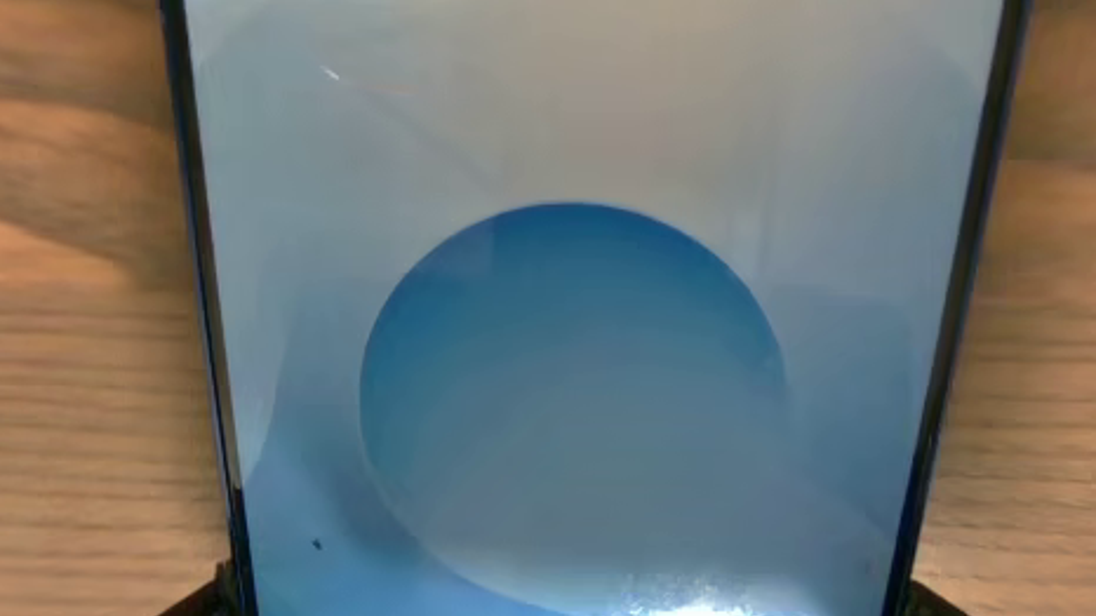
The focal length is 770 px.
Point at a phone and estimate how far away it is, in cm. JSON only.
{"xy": [589, 161], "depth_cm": 7.3}
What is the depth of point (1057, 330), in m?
0.092
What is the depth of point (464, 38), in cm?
6.9
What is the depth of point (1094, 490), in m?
0.099
